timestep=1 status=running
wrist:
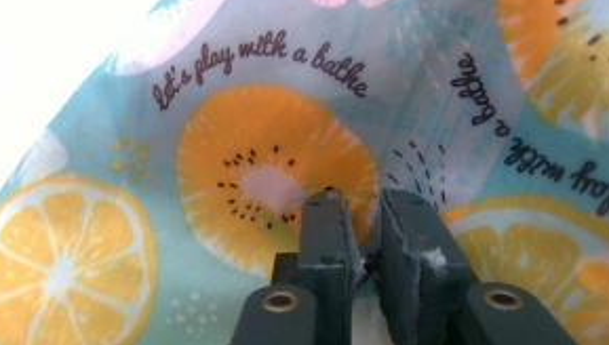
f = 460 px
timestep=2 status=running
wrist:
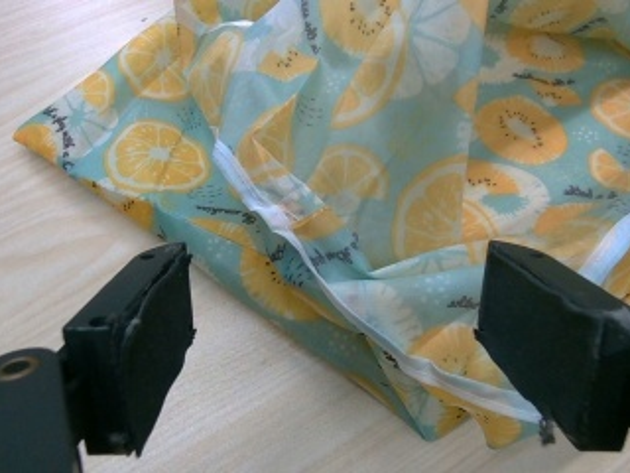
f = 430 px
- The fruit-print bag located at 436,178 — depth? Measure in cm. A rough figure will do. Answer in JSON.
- {"answer_cm": 16}
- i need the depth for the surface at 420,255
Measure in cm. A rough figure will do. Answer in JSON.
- {"answer_cm": 15}
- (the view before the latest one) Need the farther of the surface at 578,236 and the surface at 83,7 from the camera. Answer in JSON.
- {"answer": "surface at 83,7"}
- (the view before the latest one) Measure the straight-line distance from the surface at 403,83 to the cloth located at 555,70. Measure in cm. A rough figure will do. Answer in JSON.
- {"answer_cm": 3}
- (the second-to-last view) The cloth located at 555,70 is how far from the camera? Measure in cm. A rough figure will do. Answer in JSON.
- {"answer_cm": 9}
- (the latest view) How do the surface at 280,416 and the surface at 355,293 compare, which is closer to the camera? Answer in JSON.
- {"answer": "surface at 355,293"}
